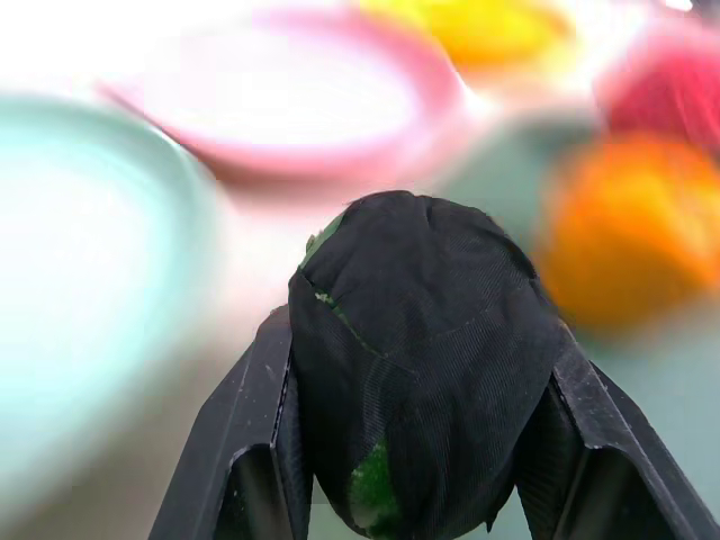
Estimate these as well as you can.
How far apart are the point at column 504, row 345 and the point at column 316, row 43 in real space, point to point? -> 31.1 centimeters
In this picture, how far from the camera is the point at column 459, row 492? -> 6.0 centimeters
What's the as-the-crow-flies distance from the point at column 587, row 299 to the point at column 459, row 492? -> 11.8 centimeters
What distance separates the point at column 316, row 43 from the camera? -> 31.5 centimeters
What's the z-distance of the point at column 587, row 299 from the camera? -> 15.5 centimeters
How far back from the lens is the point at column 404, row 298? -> 6.6 centimeters
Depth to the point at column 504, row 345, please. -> 6.3 centimeters
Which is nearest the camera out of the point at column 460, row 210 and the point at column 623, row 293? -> the point at column 460, row 210
